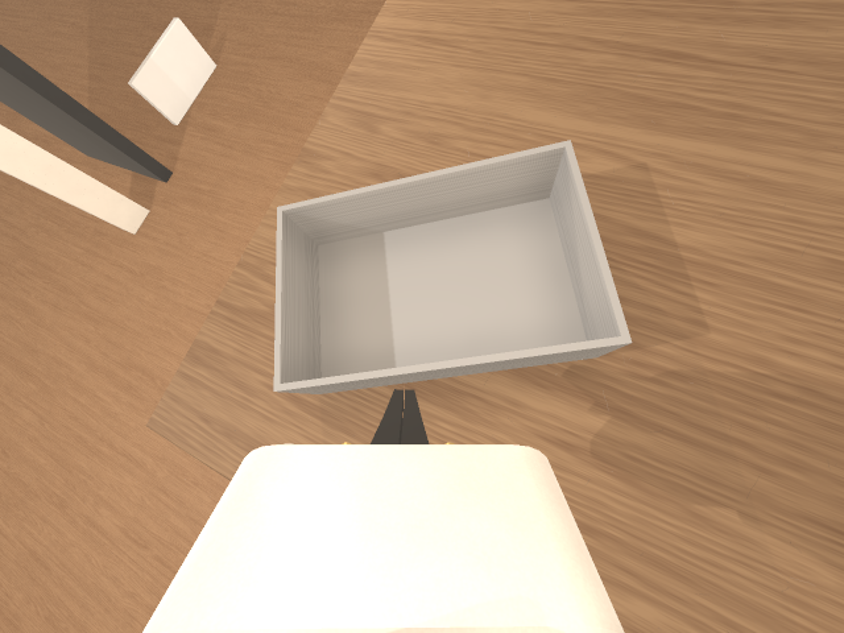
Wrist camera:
fingertip line-up move for the bin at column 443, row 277	1.1 inches to the right, 0.9 inches up
point column 770, row 235 left/right of gripper	Right
distance from fingertips to point column 367, row 166	9.6 inches
